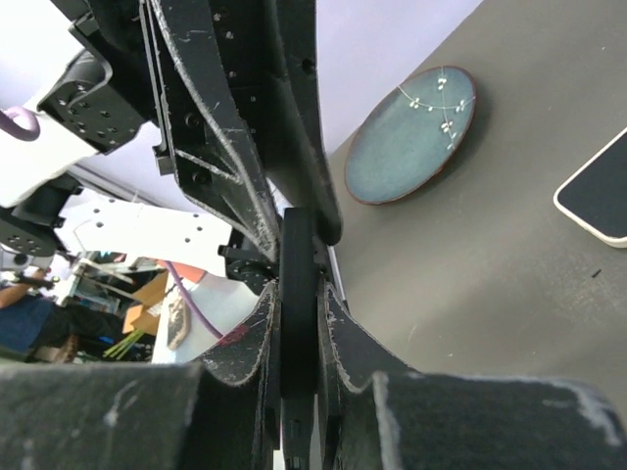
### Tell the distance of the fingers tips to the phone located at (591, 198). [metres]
The gap is 0.279 metres.

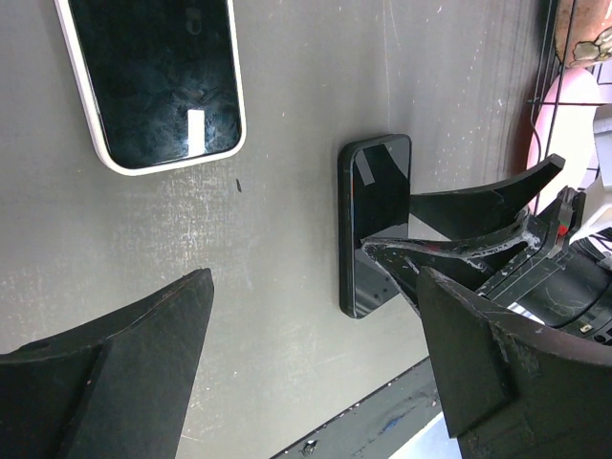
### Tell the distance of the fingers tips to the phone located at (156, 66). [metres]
The gap is 0.119 metres.

